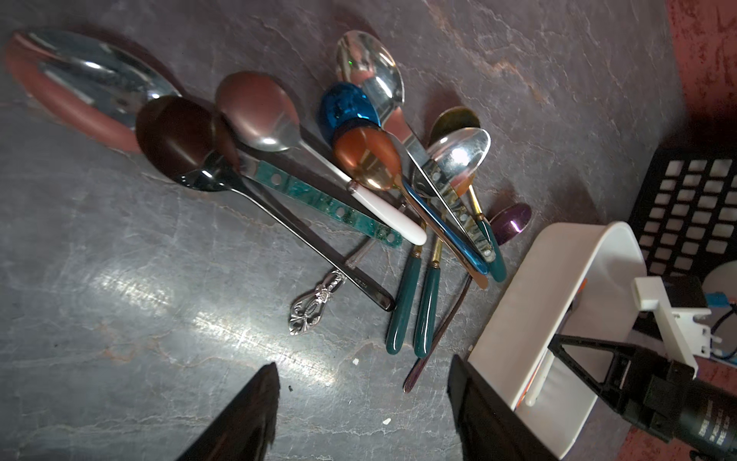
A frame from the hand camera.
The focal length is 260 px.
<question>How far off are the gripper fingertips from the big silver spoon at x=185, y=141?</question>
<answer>Roughly 136 mm</answer>
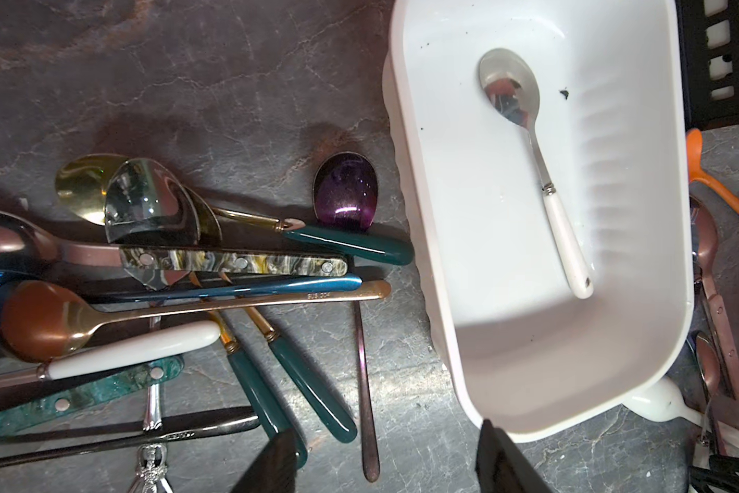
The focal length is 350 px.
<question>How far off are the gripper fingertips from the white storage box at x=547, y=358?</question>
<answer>Roughly 200 mm</answer>
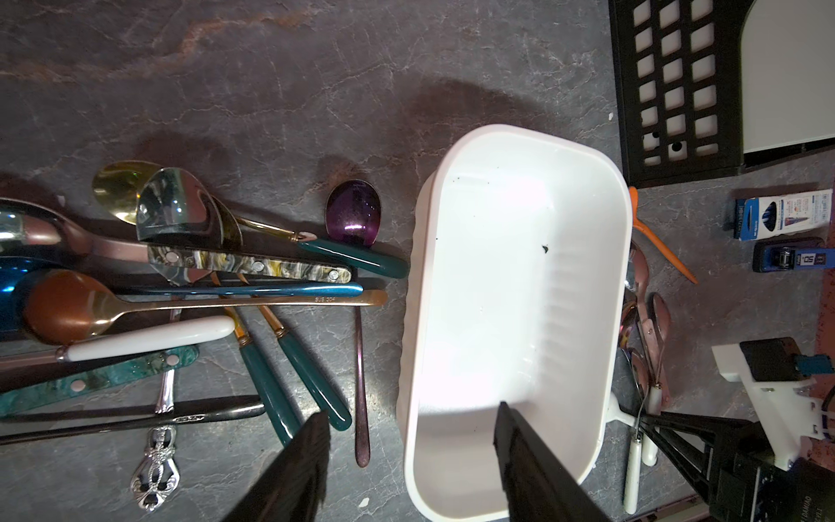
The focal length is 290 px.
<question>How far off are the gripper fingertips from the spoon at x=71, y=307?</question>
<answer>Roughly 199 mm</answer>
